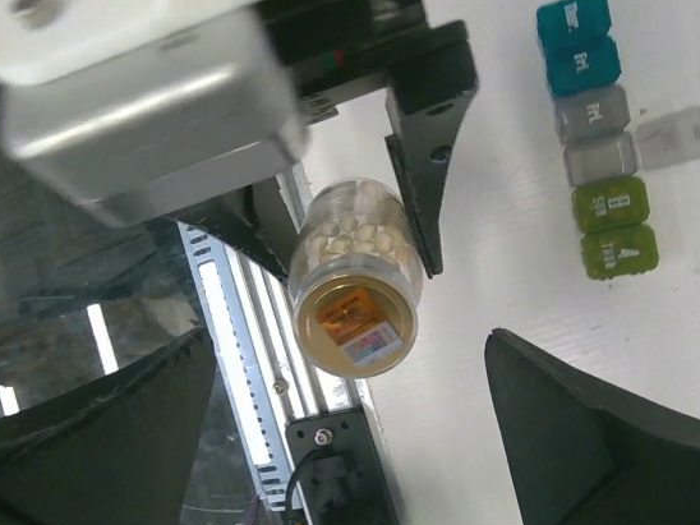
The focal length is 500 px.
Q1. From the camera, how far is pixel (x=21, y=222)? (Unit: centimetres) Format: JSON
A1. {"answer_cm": 49.2}

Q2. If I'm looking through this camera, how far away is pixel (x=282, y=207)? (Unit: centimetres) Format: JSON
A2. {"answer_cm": 22.2}

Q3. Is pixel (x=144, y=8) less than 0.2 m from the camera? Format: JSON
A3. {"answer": true}

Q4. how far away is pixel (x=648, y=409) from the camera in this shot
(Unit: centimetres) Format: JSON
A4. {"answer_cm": 8.4}

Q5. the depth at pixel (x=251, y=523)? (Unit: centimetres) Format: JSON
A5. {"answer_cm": 42.3}

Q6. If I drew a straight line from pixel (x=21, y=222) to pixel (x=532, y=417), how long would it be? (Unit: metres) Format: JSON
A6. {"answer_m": 0.534}

